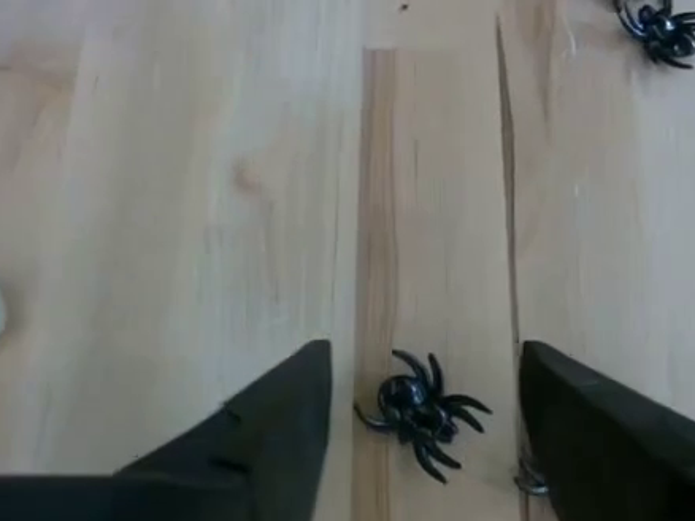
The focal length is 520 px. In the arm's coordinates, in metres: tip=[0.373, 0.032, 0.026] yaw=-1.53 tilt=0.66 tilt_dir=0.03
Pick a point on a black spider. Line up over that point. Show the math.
Black spider: at (662, 29)
Going straight down, the gripper lands at: (427, 384)
Error right in the image ≈ 0.080 m
Error up in the image ≈ 0.114 m
Image right, in the arm's axes = (cos(yaw), sin(yaw)) = (cos(-1.53), sin(-1.53)) = (0.041, -0.999)
Image up, in the arm's axes = (-sin(yaw), cos(yaw)) = (0.999, 0.041)
Move = error right * image right + error up * image up = 0.080 * (0.041, -0.999) + 0.114 * (0.999, 0.041) = (0.117, -0.075) m
Goal = tip + move = (0.373, 0.032) + (0.117, -0.075) = (0.490, -0.043) m
Length of the move = sqrt(0.117^2 + (-0.075)^2) = 0.139 m
Lined up already (within 0.02 m)? 0.139 >= 0.02, so no
